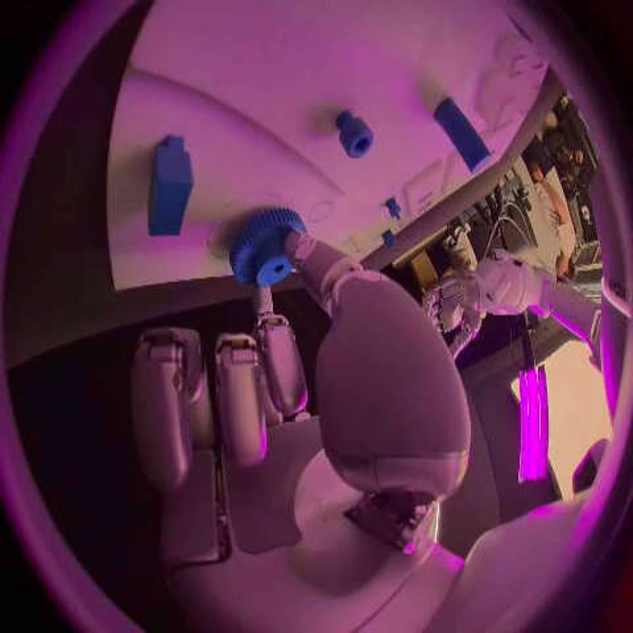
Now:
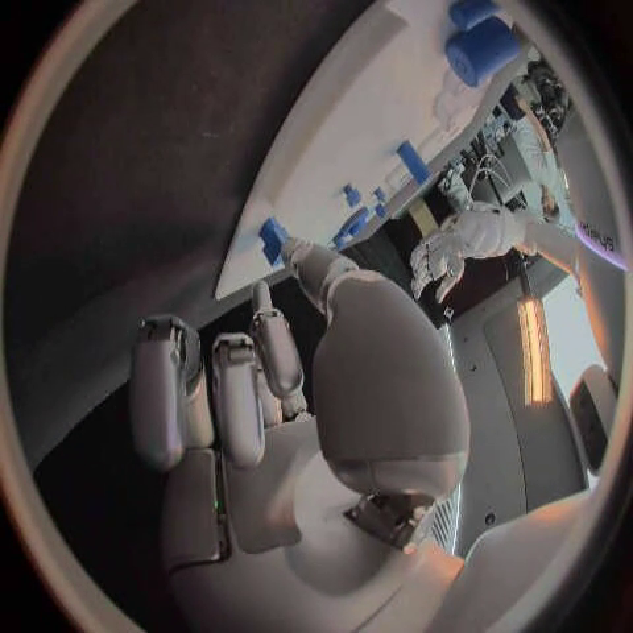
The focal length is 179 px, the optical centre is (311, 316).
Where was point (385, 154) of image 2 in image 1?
[418, 108]
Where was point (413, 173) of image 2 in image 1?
[459, 148]
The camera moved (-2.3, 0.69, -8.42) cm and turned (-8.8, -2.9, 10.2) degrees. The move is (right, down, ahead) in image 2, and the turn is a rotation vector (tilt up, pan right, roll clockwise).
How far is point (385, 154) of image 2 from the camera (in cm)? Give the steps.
Same point in image 1: (418, 108)
Lens distortion: too large to triangulate
Depth by eye ≈ 12.8 cm
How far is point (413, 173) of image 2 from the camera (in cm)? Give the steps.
Same point in image 1: (459, 148)
Lens distortion: too large to triangulate
Depth by eye ≈ 12.9 cm
